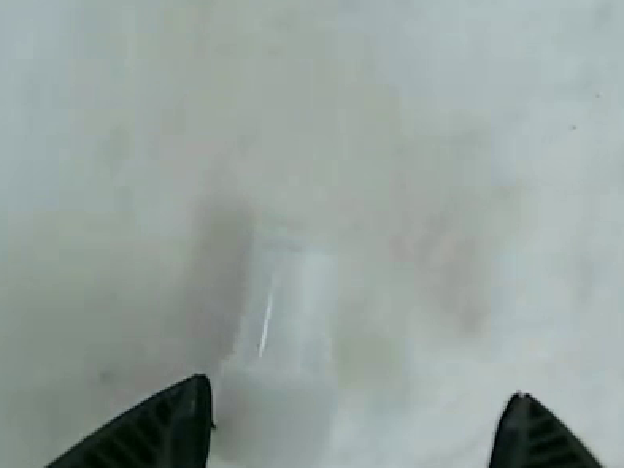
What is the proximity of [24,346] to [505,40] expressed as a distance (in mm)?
108

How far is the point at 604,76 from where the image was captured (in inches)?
5.71

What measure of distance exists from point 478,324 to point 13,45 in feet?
0.336

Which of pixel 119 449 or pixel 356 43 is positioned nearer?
pixel 119 449

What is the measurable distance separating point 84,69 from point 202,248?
3.9 centimetres

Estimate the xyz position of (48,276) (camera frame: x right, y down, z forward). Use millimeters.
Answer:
(-50, 8, 132)

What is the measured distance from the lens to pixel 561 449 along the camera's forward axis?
106 mm

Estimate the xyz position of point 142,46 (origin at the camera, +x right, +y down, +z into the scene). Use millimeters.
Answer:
(-31, -35, 133)

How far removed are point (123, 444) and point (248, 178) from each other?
0.056 metres

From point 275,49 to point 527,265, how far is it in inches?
2.52

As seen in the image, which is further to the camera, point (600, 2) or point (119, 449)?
point (600, 2)

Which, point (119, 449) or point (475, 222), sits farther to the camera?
point (475, 222)

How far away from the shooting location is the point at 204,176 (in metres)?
0.135

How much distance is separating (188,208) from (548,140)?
2.77 inches

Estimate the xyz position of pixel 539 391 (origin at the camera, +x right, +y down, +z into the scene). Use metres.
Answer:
(0.045, 0.031, 0.145)

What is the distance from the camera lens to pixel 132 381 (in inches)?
5.28

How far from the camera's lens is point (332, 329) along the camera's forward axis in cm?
13.9

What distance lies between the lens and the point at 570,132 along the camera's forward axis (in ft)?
0.474

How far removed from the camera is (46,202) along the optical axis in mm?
131

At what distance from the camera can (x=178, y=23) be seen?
0.440 ft

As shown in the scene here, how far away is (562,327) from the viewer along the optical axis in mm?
145
